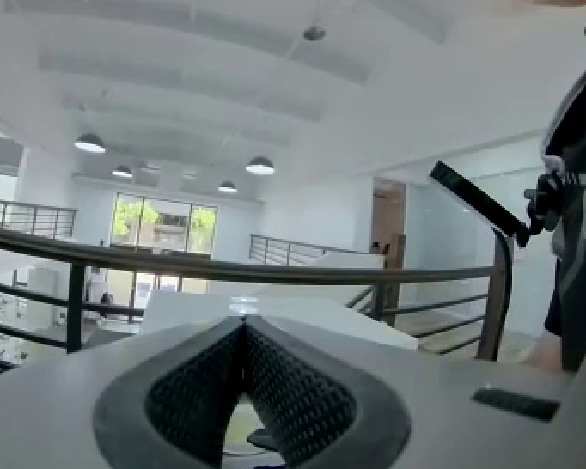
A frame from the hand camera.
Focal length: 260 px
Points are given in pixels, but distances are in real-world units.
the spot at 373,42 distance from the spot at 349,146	1.68 m
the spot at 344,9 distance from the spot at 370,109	1.67 m
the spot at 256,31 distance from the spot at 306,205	3.82 m
